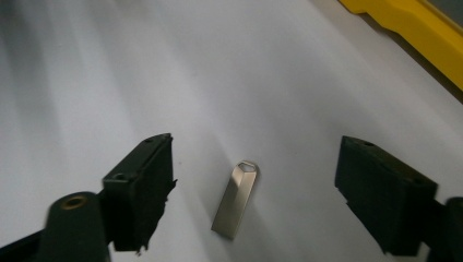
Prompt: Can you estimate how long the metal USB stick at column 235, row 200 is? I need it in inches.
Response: Estimated 1.5 in.

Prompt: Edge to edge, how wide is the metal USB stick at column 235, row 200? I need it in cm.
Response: My estimate is 1.3 cm.

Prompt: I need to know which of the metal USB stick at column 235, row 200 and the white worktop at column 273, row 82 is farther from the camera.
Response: Probably the white worktop.

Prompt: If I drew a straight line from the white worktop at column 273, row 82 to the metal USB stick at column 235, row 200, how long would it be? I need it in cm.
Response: Looks like 7.5 cm.

